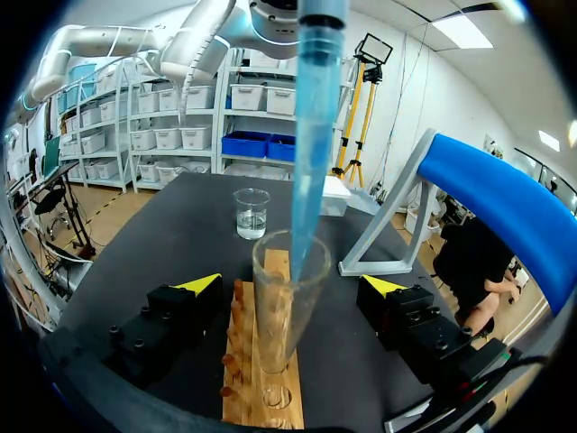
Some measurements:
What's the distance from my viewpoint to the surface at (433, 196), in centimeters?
24.4 cm.
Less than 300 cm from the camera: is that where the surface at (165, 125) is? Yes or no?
Yes.
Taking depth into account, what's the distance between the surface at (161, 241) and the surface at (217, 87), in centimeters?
161.8 cm.
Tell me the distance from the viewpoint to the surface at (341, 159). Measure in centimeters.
165.0 cm.
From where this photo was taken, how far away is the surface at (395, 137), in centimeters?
214.4 cm.
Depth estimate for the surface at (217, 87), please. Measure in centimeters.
135.2 cm.
